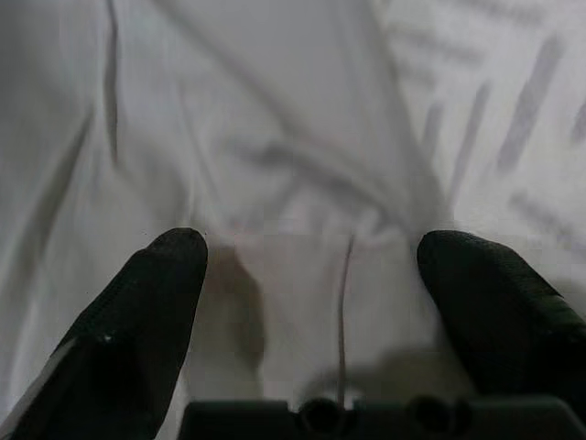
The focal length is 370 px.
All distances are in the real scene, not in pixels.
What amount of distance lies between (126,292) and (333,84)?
84 mm

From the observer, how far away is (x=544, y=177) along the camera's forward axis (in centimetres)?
10.0

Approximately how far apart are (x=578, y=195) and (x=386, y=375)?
69 mm

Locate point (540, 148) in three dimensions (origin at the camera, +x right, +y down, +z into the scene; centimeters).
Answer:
(6.8, -1.8, 10.1)

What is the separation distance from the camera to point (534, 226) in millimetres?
100

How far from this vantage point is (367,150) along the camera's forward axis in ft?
0.358

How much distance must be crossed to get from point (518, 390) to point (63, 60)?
179 millimetres

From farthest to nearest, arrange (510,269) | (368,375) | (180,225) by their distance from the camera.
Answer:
(180,225)
(368,375)
(510,269)

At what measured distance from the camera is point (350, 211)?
0.358ft

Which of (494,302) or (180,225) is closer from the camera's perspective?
(494,302)

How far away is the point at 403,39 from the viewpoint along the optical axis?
113mm

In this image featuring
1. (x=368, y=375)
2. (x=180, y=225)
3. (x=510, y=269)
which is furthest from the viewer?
(x=180, y=225)

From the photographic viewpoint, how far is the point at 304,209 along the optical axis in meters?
0.112

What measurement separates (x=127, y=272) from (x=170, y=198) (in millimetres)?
60

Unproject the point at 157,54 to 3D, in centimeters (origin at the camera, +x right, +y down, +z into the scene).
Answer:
(-5.1, -6.0, 13.7)

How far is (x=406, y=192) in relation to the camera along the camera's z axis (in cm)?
10.7

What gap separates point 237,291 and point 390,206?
53 mm

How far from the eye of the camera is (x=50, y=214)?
0.426 ft

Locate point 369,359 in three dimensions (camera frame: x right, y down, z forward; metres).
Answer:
(0.020, 0.039, 0.099)

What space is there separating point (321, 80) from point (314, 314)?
71 mm

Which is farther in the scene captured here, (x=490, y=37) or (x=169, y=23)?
(x=169, y=23)

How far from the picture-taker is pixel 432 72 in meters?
0.111

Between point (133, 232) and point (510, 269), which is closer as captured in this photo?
point (510, 269)
